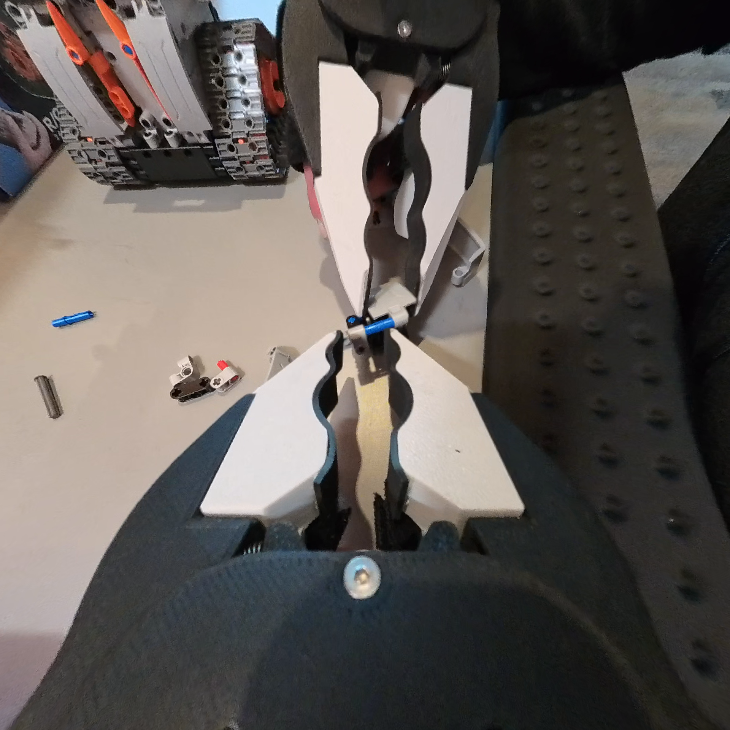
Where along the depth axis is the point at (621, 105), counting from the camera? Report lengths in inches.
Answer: 9.2 inches.
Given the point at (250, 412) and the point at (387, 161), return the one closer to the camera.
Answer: The point at (250, 412).
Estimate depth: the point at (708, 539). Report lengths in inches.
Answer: 4.8 inches.
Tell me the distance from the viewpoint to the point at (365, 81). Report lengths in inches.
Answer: 5.5 inches.
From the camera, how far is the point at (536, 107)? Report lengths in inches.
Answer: 9.4 inches.
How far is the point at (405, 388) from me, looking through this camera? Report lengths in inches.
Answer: 3.9 inches.
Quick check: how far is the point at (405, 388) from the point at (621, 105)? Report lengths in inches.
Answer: 12.1 inches.
